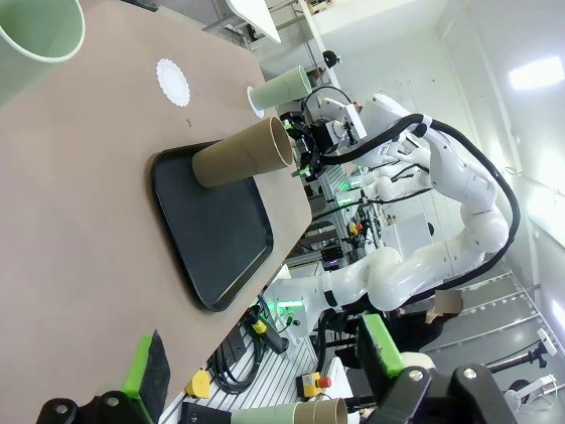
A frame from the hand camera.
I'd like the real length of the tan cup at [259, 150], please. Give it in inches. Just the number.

6.6

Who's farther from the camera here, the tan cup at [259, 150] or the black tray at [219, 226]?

black tray

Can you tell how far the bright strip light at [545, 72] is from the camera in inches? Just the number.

92.6

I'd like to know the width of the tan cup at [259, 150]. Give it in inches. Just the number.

2.8

